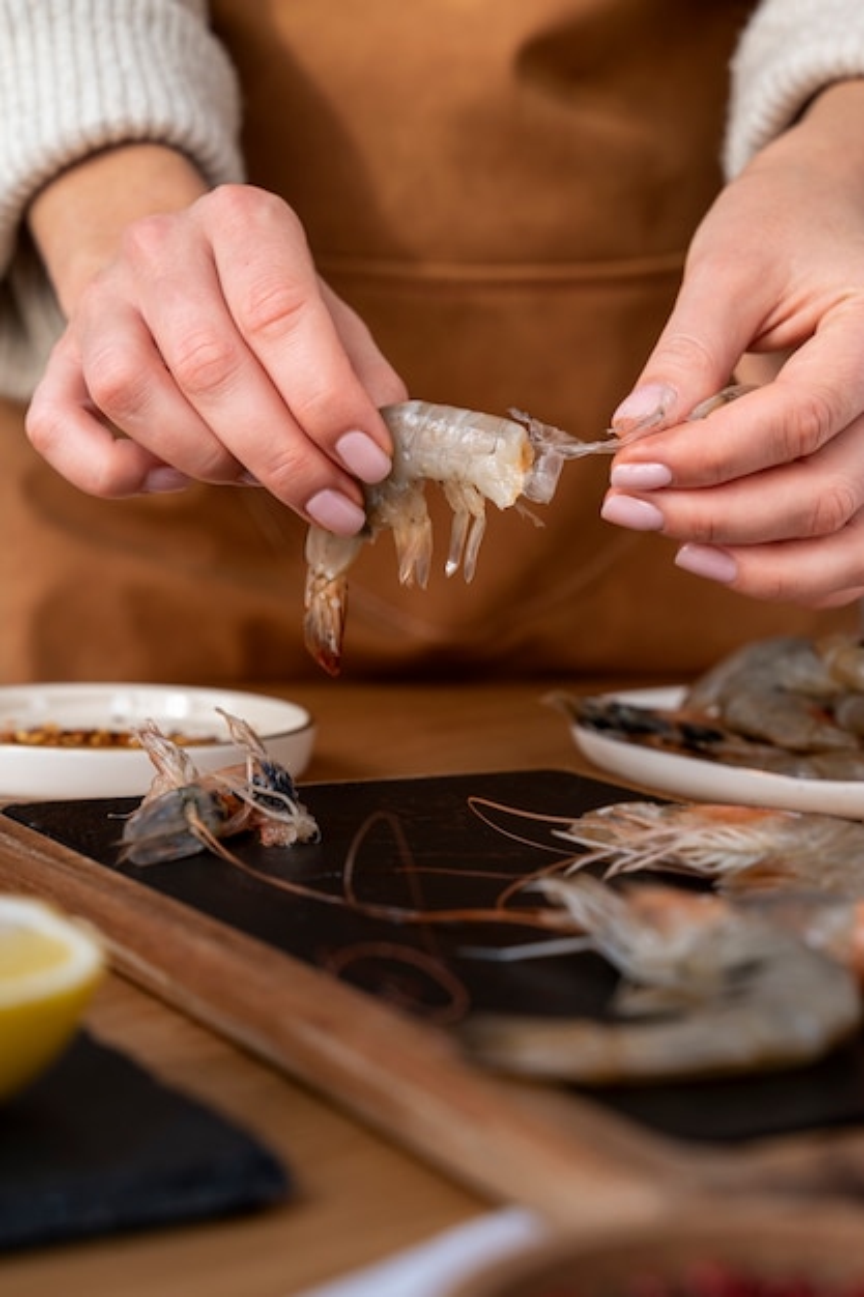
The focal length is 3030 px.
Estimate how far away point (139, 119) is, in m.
0.868
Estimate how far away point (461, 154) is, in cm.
97.1
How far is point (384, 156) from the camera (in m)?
0.974
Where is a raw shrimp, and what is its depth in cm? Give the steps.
Pixel: (467, 492)
Endpoints: (305, 620), (537, 421)
Size in the image = sqrt((537 - 305)**2 + (620 - 421)**2) = 306 px
Actual size ~ 7.7 cm
Depth = focal length * actual size / size in the image = 3030 * 7.7 / 306 = 76.2 cm
